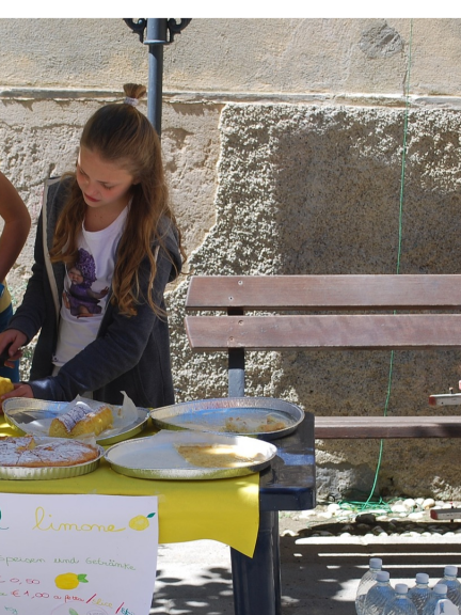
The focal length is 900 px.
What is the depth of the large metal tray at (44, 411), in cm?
210.5
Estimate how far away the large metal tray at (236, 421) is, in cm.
218.9
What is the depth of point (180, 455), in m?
1.81
